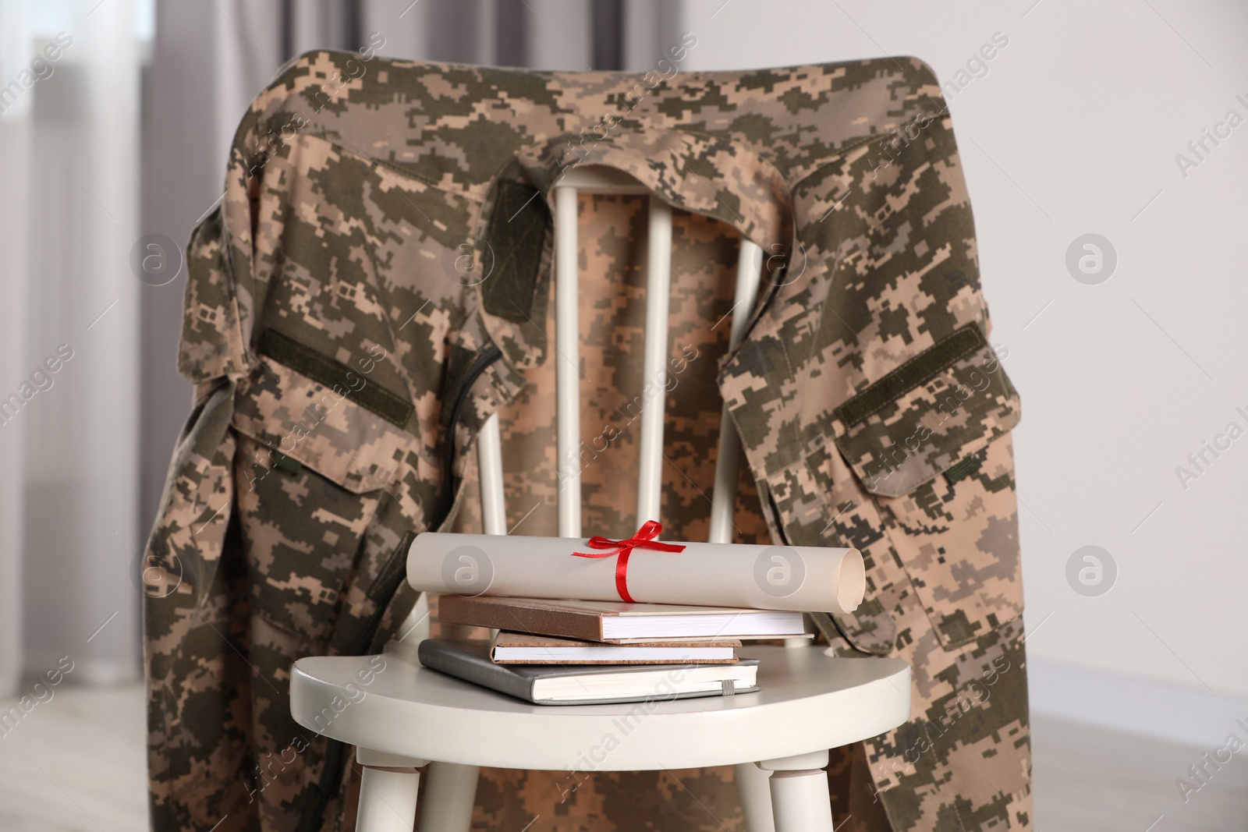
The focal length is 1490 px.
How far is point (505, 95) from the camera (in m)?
1.249
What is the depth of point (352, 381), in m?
1.196
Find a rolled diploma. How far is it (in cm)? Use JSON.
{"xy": [643, 573], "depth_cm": 95.9}
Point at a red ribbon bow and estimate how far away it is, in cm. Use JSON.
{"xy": [627, 549], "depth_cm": 97.1}
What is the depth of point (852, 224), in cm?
121.3
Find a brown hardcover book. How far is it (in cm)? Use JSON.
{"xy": [618, 620], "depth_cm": 91.7}
